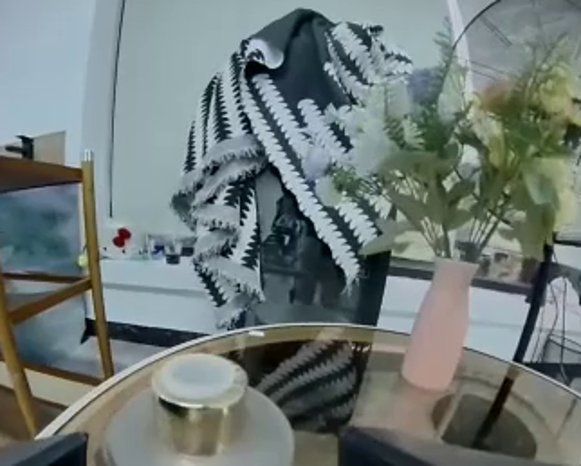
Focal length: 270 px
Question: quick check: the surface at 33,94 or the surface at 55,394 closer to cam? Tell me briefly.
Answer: Looks like the surface at 55,394.

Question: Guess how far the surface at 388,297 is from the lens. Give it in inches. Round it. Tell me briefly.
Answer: I'd say 46 in.

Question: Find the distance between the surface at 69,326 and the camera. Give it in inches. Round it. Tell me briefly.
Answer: It's roughly 34 in from the lens.

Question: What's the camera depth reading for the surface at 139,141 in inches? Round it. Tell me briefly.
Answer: I'd say 47 in.

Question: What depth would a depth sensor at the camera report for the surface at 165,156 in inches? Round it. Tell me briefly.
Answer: 47 in.

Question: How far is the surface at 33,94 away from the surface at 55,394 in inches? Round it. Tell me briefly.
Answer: Around 54 in, point to point.

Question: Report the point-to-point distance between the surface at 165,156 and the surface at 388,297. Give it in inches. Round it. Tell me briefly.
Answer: 46 in or so.

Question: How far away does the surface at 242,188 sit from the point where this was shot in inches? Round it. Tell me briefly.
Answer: I'd estimate 24 in.

